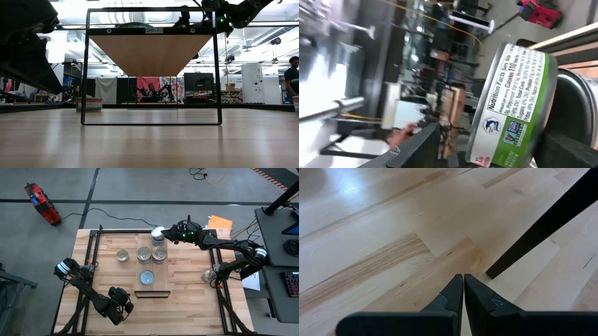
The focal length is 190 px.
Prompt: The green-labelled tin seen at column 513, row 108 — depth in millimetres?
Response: 87 millimeters, roughly.

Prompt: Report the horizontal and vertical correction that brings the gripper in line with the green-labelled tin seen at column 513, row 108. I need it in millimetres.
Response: Shift 10 millimeters right and 22 millimeters up.

